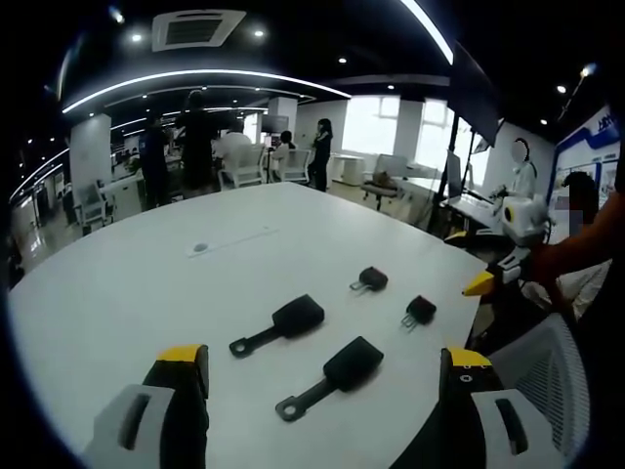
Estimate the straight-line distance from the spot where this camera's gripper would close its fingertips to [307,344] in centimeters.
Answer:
20.0

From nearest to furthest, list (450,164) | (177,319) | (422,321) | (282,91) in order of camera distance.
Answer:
(177,319) < (422,321) < (450,164) < (282,91)

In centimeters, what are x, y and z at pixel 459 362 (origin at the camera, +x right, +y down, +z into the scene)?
(7.0, 5.6, 7.5)

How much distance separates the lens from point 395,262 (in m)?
0.526

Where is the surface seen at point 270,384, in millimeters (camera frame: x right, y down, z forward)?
(-68, 179, 228)

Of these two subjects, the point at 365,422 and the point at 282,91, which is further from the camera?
the point at 282,91

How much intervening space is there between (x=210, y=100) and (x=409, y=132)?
17.134 feet

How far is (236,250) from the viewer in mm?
506

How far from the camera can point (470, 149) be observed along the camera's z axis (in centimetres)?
125.1

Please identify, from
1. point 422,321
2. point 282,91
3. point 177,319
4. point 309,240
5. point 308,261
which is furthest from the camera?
point 282,91

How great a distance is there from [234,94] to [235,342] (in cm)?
622.5

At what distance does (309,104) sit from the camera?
16.896ft

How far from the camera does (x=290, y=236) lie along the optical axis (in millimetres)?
599

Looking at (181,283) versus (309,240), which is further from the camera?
(309,240)

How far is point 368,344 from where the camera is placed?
0.266 meters

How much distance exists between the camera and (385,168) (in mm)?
2726

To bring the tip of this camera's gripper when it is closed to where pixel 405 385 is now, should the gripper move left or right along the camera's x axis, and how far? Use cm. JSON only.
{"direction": "right", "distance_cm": 11.9}

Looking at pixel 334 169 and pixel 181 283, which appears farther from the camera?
pixel 334 169

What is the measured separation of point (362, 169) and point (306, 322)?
172.62 inches

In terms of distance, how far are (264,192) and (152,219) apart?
564mm

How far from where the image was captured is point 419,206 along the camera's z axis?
6.846ft

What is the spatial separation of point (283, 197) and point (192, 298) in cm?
69.0

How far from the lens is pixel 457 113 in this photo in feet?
1.812

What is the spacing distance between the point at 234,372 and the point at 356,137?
532.0cm

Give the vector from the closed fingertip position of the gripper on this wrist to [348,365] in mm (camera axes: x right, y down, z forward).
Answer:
(31, 91, 120)

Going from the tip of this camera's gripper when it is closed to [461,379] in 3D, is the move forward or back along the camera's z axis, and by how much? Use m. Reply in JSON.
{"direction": "back", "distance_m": 0.054}

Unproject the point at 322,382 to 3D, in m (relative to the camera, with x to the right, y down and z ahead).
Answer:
(0.002, 0.178, 0.237)
